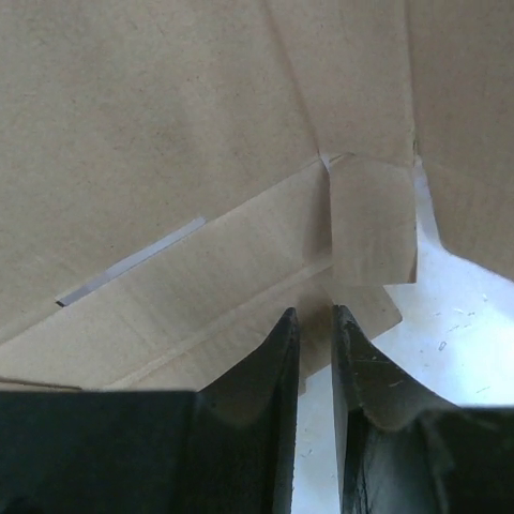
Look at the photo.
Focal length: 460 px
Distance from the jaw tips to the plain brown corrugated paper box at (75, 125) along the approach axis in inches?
0.3 inches
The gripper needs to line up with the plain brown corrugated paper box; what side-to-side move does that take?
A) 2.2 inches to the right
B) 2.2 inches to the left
B
